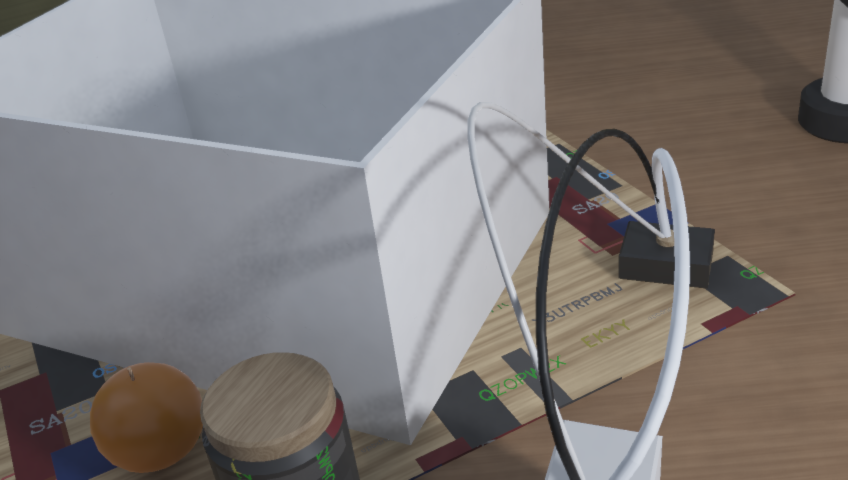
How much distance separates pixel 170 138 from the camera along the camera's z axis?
1.851 ft

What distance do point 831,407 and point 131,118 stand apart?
665mm

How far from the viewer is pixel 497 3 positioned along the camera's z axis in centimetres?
74.6

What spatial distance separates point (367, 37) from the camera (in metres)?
0.818

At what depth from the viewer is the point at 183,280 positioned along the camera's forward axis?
0.635m

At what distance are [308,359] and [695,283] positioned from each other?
34.2 cm

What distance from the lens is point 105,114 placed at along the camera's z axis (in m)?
0.864

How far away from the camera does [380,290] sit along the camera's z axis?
1.828ft

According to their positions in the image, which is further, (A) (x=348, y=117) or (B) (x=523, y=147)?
(A) (x=348, y=117)

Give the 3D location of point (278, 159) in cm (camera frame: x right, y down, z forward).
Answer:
(-8.4, -4.6, 53.2)

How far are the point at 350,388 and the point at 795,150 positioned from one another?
52.7 cm

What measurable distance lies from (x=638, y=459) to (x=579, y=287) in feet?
1.037

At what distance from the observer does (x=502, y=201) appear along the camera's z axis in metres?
0.725

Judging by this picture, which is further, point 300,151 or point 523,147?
point 300,151

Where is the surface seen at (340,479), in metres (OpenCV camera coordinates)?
(-0.048, 0.139, 0.535)

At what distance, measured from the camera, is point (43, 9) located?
2.705 metres

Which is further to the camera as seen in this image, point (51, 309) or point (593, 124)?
point (593, 124)
